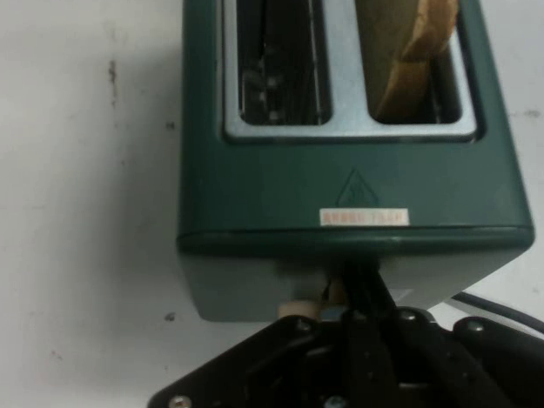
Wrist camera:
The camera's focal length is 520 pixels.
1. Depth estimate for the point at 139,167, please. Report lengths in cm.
35.8 cm
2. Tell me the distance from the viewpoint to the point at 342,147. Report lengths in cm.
19.4 cm
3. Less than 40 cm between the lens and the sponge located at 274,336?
I don't see a sponge.
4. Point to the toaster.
351,180
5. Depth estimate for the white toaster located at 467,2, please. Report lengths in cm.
I can't spot any white toaster.
